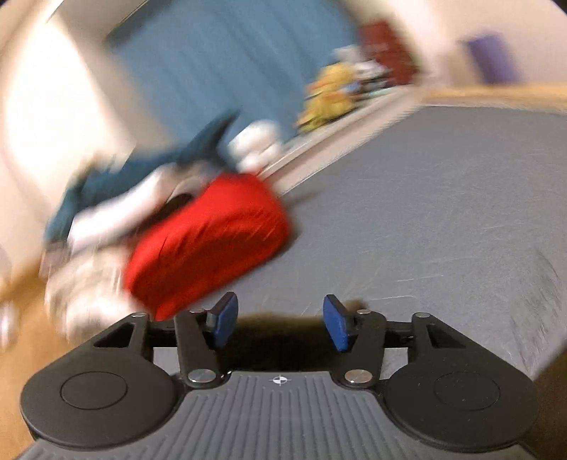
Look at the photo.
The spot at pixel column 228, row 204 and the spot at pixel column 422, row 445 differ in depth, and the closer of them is the spot at pixel column 422, row 445.
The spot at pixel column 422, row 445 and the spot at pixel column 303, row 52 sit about 2062 mm from each other.
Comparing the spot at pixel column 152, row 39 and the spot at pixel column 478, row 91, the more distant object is the spot at pixel column 152, row 39.
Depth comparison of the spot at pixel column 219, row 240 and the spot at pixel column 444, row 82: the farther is the spot at pixel column 444, row 82.
